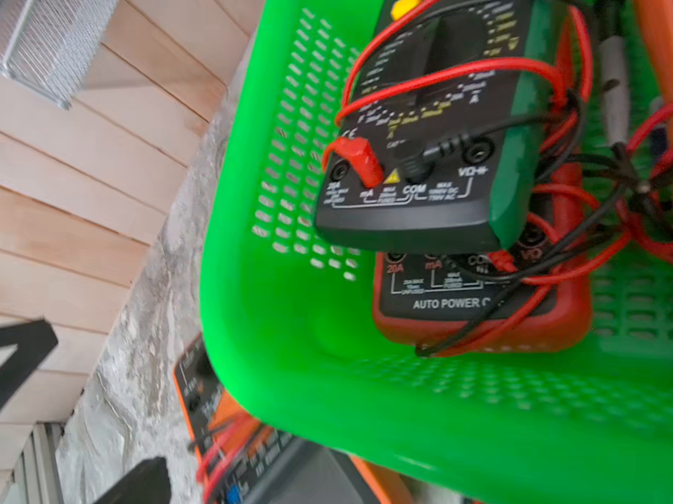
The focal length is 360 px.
(1) Need depth of the spot at pixel (591, 218) from the camera. In centimeters, please. Answer in JSON.
Solution: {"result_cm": 11.1}
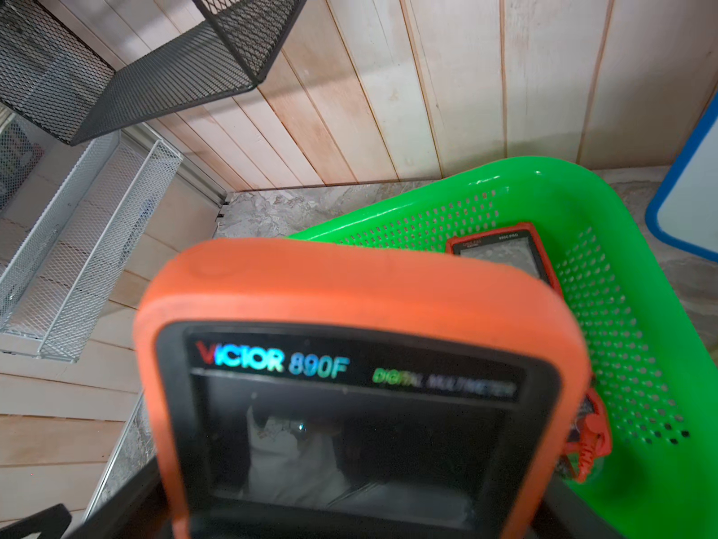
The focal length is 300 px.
(2) Need depth of the spot at pixel (88, 289) from the camera. In centimeters, please. Answer in JSON.
Solution: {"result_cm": 39.8}
